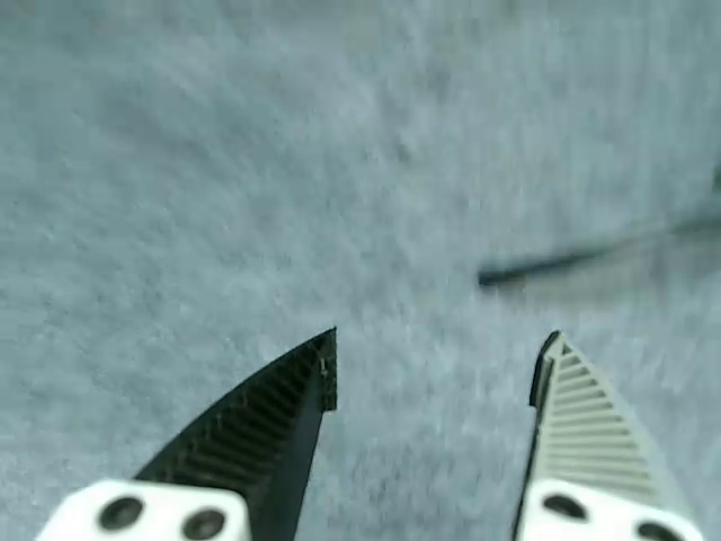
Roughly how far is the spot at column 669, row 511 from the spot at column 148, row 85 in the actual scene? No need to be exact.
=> Around 19 cm.
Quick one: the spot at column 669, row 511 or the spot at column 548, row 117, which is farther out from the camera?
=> The spot at column 548, row 117.
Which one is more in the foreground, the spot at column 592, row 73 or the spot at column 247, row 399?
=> The spot at column 247, row 399.
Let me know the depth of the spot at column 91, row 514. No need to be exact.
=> Around 7 cm.
